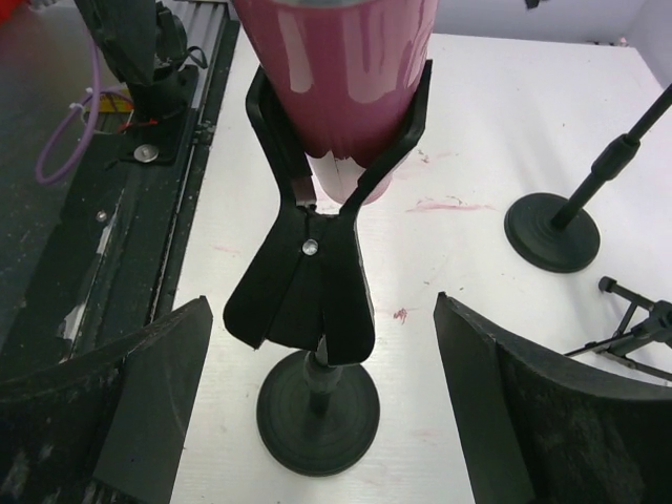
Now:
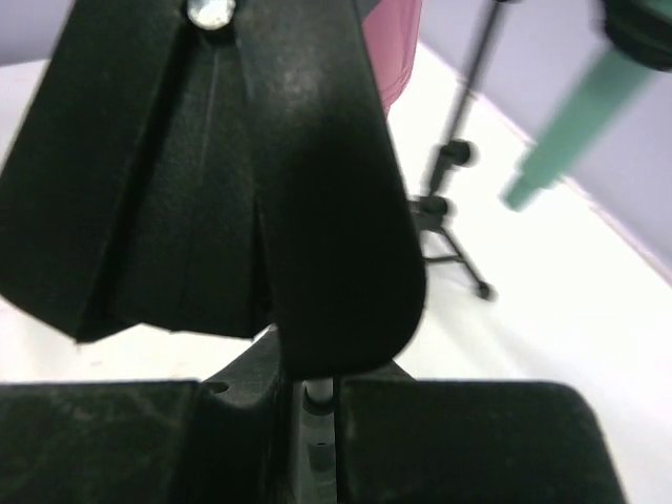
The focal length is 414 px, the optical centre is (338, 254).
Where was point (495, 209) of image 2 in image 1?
out of view
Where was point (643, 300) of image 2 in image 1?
out of view
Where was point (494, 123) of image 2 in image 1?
out of view
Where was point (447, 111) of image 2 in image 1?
out of view
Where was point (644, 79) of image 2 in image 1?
out of view
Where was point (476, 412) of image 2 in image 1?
on the gripper
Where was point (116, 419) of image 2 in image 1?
on the gripper
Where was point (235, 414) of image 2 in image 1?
on the gripper
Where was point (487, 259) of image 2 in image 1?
out of view
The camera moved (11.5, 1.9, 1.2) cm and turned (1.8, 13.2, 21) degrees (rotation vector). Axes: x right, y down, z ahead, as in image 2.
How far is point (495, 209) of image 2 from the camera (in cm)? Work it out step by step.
In image 1: out of view, so can't triangulate
Depth by eye ≈ 51.5 cm
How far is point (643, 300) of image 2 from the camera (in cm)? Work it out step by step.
In image 1: out of view, so can't triangulate
Depth by eye ≈ 44.8 cm
